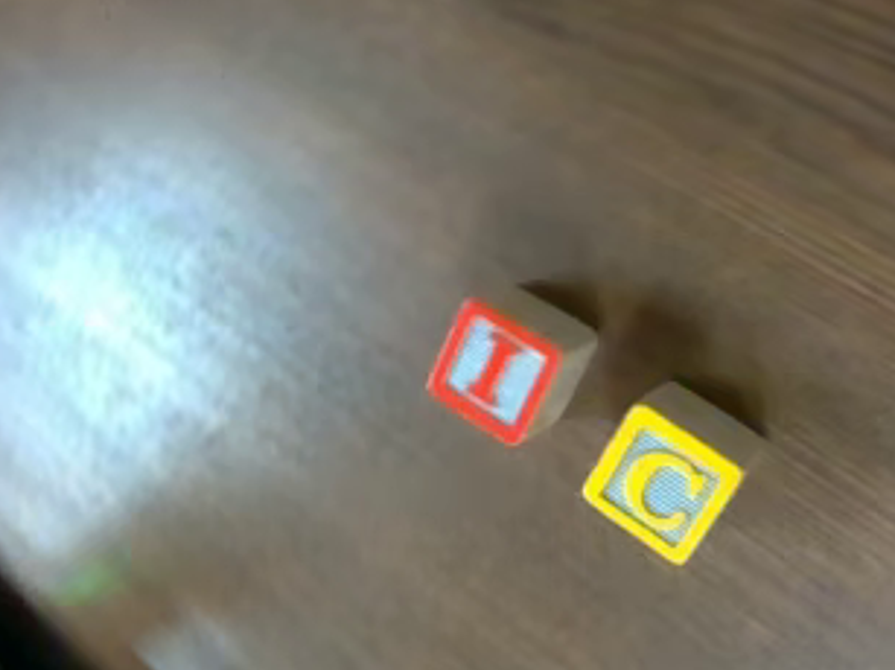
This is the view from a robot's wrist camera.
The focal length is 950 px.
Operator: 10 millimeters: is the small cube at (680, 452) wider than that? (yes/no)
Robot: yes
Operator: What distance separates the small cube at (680, 452) from the camera? Measure in mm. Roughly is fine.
Robot: The small cube at (680, 452) sits about 224 millimeters away.
